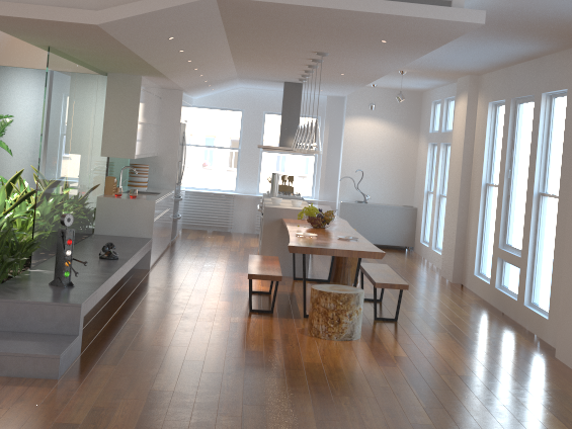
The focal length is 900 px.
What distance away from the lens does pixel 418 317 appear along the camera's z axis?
8970 millimetres

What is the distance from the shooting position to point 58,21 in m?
5.83

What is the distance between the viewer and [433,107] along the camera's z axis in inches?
567

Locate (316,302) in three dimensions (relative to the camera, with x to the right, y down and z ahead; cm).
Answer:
(26, 74, 767)

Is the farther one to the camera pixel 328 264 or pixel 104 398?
pixel 328 264

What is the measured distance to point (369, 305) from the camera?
9468 mm

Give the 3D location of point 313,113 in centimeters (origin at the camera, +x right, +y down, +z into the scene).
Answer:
(48, -178, 1578)

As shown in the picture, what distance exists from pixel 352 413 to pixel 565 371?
2.33 metres

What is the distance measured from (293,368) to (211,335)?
113cm

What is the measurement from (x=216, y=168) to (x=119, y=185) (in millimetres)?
4108

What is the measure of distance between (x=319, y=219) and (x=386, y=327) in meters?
1.94

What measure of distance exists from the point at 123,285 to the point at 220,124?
22.2 feet

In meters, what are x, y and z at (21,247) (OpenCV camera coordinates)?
(-2.12, 0.26, 7.45)

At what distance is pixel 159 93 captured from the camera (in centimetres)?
1260

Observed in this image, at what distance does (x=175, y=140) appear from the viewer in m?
13.2

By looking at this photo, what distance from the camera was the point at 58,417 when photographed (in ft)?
16.8

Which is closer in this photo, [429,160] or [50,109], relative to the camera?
[50,109]

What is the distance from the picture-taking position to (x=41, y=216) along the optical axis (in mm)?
7997

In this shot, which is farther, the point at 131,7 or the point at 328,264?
the point at 328,264

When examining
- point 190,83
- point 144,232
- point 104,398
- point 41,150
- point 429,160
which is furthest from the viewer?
point 429,160

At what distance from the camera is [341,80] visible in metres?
11.9

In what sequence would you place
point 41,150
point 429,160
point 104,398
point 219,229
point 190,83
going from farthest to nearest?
point 219,229, point 429,160, point 190,83, point 41,150, point 104,398

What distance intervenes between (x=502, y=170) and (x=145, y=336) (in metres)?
4.70
